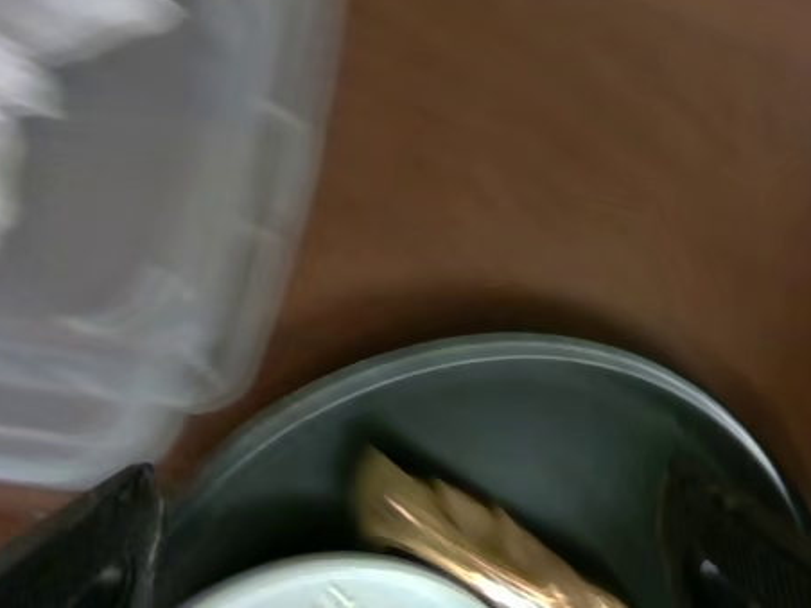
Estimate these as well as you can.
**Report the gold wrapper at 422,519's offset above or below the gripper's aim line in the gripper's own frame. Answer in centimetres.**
Down 11 centimetres

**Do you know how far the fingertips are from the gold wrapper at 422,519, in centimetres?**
Approx. 15 centimetres

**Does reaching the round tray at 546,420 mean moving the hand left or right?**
Right

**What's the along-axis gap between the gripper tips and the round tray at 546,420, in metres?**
Approx. 0.14 metres

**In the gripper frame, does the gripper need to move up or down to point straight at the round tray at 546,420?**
Down

